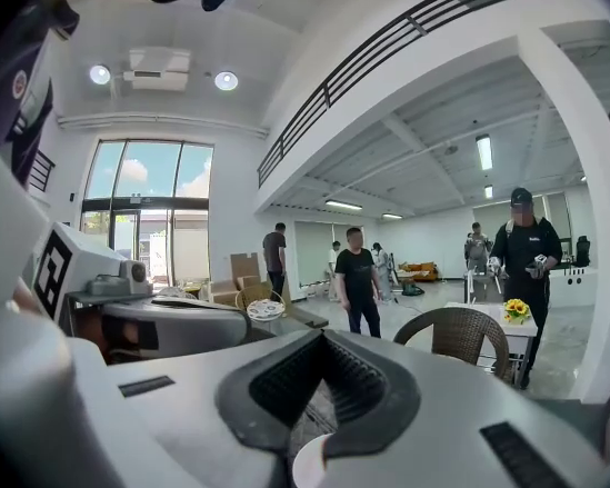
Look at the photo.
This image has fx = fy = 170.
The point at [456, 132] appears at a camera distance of 1.48 meters.
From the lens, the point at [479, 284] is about 1.83 meters away.
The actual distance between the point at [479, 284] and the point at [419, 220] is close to 3.48 meters.
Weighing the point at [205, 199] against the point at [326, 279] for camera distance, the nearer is the point at [205, 199].
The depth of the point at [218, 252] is 3.79 meters.
